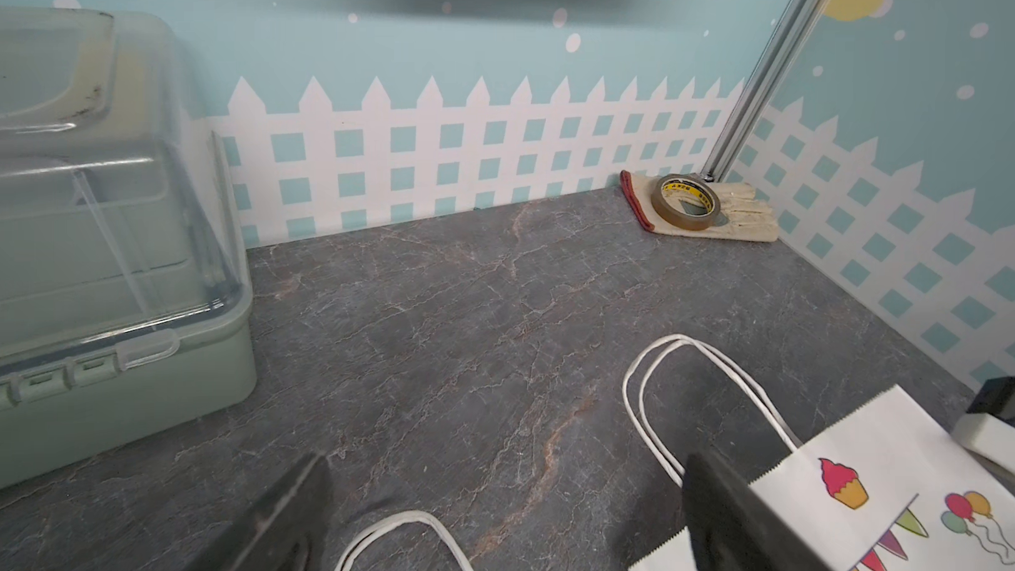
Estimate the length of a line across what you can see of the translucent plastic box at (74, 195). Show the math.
Physical size ≈ 26.3 cm
Edge pixels: (74, 10), (74, 460)
Size in the image = 460 - 10 = 450 px
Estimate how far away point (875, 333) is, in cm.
53.0
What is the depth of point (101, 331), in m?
0.221
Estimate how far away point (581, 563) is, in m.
0.291
